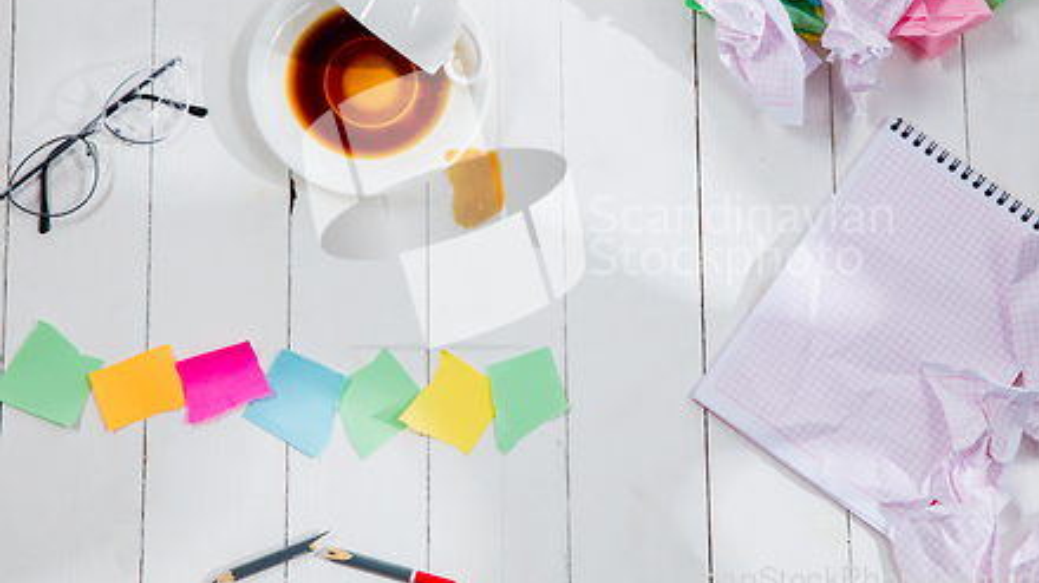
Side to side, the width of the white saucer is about 138 millimeters.
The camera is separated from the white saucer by 770 millimeters.
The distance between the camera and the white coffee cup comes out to 721 millimeters.
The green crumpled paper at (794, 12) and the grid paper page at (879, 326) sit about 199 millimeters from each other.
